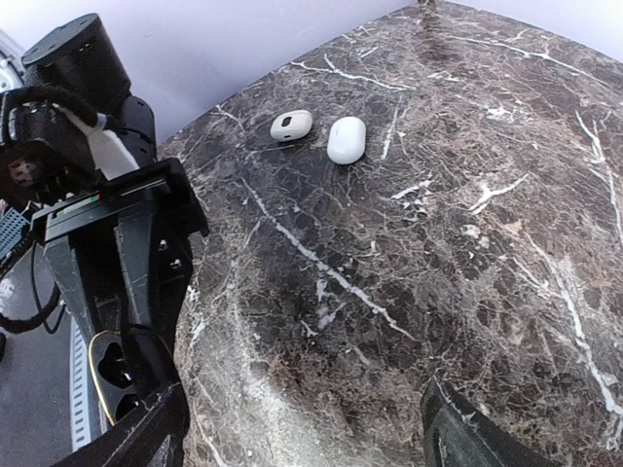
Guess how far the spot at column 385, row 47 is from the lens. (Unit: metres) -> 0.475 m.
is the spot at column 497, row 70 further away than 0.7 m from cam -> no
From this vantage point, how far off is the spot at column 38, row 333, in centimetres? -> I'd estimate 40.3 cm.
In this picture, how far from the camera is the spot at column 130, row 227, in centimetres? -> 14.5 cm or so.
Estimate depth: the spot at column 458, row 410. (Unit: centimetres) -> 7.2 cm.
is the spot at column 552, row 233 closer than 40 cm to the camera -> yes
